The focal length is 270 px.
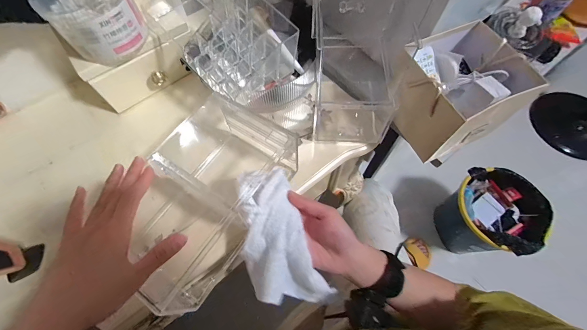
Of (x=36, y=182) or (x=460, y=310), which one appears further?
(x=36, y=182)

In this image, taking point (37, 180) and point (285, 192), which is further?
point (37, 180)

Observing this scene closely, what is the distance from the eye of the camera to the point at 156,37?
1.421 ft

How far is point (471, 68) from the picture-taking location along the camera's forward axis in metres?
0.42

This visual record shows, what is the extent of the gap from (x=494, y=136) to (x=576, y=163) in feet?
1.25

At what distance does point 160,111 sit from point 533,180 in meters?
2.01

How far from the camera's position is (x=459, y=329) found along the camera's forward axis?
0.34m

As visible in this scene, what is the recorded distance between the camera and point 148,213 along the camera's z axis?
39.8cm

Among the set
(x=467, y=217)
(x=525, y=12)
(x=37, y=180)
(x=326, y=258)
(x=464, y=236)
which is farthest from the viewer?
(x=464, y=236)

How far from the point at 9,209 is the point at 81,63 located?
24.5cm

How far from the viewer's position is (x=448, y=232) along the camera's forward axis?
3.514 ft

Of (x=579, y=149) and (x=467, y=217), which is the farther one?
(x=579, y=149)

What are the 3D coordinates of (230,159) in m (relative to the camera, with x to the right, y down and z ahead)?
(-0.100, -0.009, 0.432)

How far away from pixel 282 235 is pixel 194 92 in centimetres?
32.4

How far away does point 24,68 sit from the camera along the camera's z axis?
46.0 cm

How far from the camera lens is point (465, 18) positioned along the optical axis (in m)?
0.55

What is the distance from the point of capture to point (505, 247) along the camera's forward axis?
78.5 centimetres

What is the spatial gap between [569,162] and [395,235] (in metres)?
1.36

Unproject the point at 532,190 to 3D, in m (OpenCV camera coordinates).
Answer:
(0.768, 0.081, 0.869)

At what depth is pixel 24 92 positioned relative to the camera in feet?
1.56

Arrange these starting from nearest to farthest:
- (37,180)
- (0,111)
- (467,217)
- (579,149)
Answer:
1. (37,180)
2. (0,111)
3. (467,217)
4. (579,149)

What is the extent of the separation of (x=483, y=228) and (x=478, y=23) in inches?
26.85

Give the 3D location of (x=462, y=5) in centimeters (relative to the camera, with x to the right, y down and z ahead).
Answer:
(34.0, -32.1, 54.4)
